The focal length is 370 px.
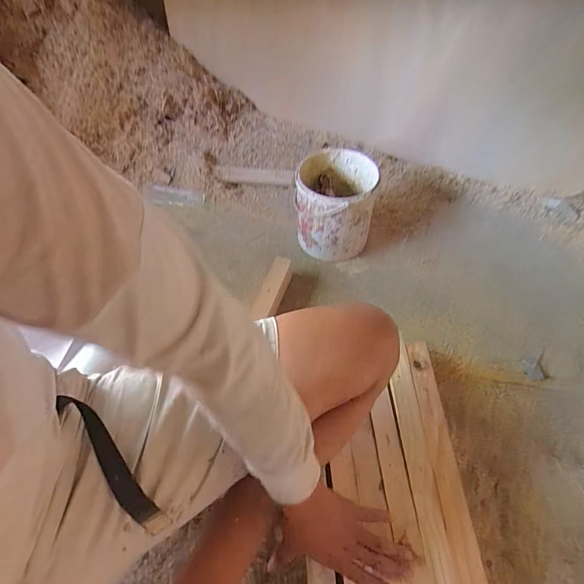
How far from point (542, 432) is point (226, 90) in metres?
1.173

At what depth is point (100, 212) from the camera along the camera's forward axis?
7.58 inches

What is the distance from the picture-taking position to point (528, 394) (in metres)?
0.704

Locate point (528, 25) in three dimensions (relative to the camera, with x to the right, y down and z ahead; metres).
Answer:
(0.498, -0.561, 0.789)

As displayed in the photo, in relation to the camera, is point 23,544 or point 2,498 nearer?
point 2,498

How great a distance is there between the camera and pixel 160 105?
1.081m

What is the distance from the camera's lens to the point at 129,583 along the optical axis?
54.4 centimetres

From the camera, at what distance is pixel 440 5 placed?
0.782m

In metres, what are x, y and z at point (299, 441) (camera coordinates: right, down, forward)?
(0.007, 0.149, 0.372)

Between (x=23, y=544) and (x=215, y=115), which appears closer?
(x=23, y=544)

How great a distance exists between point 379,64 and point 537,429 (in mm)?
1003

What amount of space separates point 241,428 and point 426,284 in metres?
0.636

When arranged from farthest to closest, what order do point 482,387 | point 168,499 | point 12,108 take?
point 482,387, point 168,499, point 12,108

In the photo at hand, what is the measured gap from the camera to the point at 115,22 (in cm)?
115.1

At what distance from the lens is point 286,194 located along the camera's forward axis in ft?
3.460

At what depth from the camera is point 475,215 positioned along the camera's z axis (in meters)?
0.992

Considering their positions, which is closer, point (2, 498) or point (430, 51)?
point (2, 498)

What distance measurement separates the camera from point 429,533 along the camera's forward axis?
53.0 centimetres

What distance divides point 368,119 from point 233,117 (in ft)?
1.674

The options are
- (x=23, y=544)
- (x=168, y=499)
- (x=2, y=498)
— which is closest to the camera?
(x=2, y=498)

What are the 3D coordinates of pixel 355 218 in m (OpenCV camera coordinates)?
(0.136, -0.157, 0.801)

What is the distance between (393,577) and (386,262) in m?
0.622

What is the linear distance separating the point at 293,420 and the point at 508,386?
54.3 centimetres
